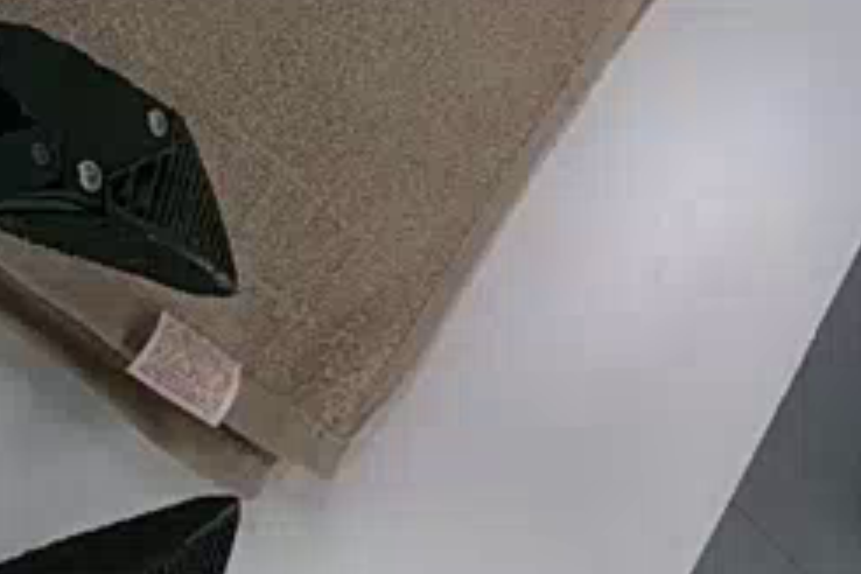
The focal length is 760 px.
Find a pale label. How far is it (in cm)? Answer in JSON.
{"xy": [187, 365], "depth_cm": 20.0}
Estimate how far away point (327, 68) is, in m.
0.235
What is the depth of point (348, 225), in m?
0.241
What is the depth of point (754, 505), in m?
1.575
